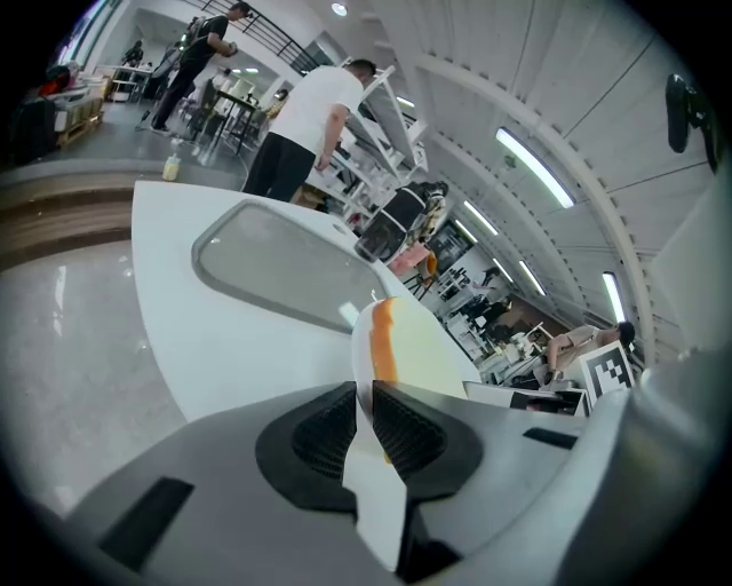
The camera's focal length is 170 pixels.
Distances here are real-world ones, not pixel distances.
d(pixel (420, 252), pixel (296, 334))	248.0 cm.
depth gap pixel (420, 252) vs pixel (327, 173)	71.4 cm.
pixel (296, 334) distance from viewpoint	18.5 cm.
